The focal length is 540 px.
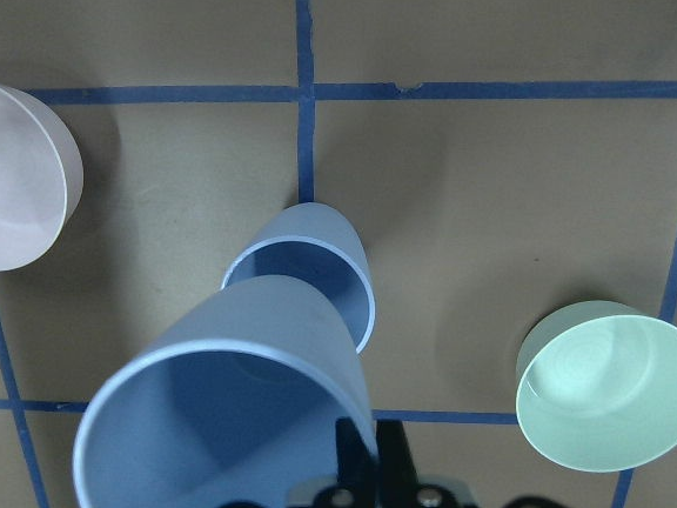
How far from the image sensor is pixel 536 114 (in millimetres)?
329

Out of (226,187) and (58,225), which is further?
(226,187)

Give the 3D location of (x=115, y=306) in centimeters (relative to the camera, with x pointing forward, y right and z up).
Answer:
(39.4, -16.2, -3.8)

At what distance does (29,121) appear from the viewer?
0.344m

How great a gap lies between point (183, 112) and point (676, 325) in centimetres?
35.9

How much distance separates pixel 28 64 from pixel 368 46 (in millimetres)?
211

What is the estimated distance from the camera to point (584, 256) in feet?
1.182

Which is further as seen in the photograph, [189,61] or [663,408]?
[663,408]

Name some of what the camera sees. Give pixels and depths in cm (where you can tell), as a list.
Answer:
- held cup (222,434): 20.6 cm
- standing cup (309,269)

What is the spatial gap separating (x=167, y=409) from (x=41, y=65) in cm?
25.5

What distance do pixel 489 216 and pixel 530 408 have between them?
14.0 cm

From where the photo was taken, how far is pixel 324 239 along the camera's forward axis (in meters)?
0.259

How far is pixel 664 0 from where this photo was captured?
30.3 centimetres

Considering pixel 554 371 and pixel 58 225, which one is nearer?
pixel 58 225

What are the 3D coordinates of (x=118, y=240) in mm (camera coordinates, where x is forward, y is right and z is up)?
(374, -152, 9)

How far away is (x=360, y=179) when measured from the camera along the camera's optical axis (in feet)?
1.146

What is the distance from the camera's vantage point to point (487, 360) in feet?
1.288

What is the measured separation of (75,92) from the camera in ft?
1.112
